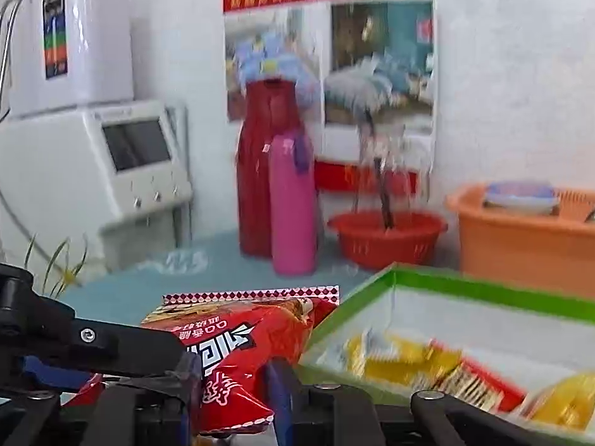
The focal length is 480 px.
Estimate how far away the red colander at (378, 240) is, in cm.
64.7
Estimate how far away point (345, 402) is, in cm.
8.9
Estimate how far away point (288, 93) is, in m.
0.657
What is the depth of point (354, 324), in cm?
37.7
